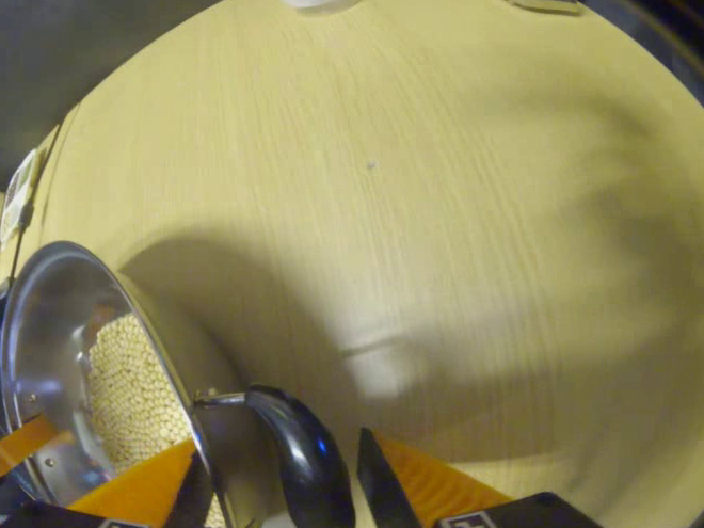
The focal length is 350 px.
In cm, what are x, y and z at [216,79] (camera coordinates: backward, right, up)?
(-23.5, -10.2, 18.3)

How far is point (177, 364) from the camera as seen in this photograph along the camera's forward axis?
102 millimetres

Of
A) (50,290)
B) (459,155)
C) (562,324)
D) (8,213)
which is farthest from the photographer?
(8,213)

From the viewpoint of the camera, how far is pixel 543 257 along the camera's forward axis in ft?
0.453

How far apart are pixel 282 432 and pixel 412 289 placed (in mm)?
93

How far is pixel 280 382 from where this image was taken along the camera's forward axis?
0.169 meters

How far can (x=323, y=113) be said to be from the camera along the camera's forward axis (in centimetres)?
19.0

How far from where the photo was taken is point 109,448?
0.635 feet

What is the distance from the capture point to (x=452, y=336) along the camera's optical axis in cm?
14.6

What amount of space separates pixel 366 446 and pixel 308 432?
0.146ft

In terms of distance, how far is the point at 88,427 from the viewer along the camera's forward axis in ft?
0.662

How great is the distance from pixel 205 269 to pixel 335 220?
91 mm

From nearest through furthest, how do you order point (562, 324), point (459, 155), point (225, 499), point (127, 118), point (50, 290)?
point (225, 499)
point (562, 324)
point (459, 155)
point (50, 290)
point (127, 118)

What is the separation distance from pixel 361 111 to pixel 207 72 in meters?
0.171

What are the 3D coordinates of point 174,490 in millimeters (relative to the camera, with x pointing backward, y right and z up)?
(-71, -50, -77)

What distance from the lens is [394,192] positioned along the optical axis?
0.548 ft

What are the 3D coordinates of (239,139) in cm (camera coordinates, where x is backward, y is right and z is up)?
(-21.0, -7.1, 9.9)

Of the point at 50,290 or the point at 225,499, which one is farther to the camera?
the point at 50,290

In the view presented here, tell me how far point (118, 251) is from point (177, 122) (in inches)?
5.39

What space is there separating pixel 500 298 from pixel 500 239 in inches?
1.16

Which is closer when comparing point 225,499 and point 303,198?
point 225,499

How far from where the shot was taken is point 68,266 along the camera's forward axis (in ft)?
0.563
